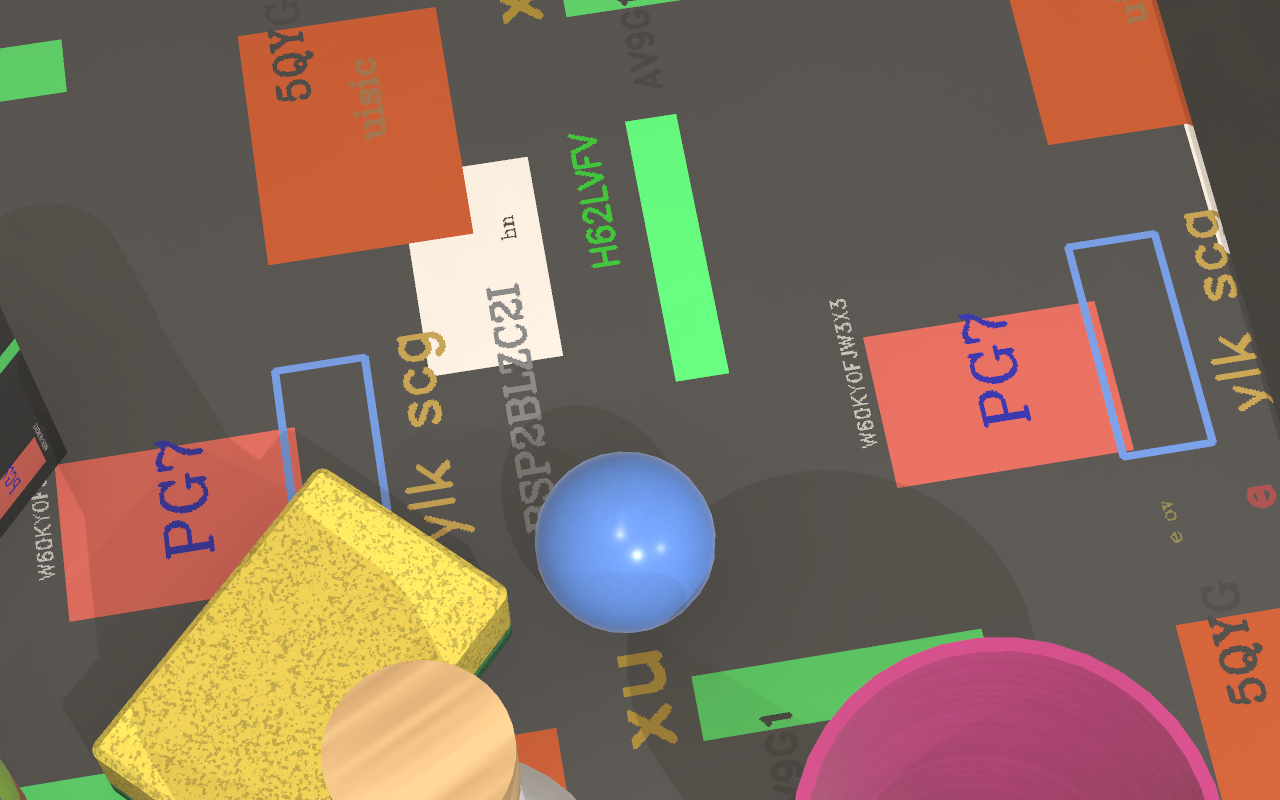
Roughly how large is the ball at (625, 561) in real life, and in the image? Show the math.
Actual size: about 4.2 cm
Edge pixels: (625, 452), (625, 632)
Size in the image = 632 - 452 = 180 px
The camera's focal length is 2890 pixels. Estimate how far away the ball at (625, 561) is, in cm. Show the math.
Distance from the camera = focal length * actual size / size in the image = 2890 * 4.2 / 180 = 67.4 cm
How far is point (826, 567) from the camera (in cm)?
70.4
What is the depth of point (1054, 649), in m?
0.590
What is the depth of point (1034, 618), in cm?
69.8
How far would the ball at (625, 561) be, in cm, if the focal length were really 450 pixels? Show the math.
Distance from the camera = focal length * actual size / size in the image = 450 * 4.2 / 180 = 10.5 cm
